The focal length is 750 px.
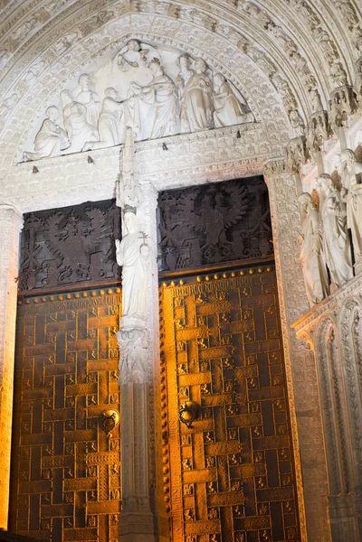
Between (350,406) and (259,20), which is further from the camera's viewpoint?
(259,20)

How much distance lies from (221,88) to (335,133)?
2.57m

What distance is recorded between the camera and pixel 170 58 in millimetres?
11930

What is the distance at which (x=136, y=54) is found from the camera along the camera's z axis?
11969mm

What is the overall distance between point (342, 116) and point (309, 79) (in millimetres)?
1137

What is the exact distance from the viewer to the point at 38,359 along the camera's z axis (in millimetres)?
11016

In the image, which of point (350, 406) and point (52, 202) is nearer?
point (350, 406)

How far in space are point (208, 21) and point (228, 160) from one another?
2228mm

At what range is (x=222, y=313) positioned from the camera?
34.6ft

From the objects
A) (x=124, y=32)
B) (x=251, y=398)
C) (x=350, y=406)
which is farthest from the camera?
(x=124, y=32)

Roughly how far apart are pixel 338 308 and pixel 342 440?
4.94ft

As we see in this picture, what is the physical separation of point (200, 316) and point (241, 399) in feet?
4.36

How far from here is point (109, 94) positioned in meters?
11.9

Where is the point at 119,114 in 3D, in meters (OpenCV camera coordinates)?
(-0.97, -2.46, 11.79)

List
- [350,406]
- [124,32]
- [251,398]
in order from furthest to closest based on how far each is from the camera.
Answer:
[124,32], [251,398], [350,406]

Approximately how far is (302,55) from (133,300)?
4.09 metres

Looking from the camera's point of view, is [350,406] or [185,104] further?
[185,104]

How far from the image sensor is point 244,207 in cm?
1095

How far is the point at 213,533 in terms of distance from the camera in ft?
31.3

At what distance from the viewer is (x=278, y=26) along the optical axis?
34.9 feet

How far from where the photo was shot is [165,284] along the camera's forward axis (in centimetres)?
1097

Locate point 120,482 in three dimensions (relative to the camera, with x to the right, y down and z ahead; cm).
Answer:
(-78, 276, 980)

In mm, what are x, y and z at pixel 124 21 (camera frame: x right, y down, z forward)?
(-892, -3946, 11875)
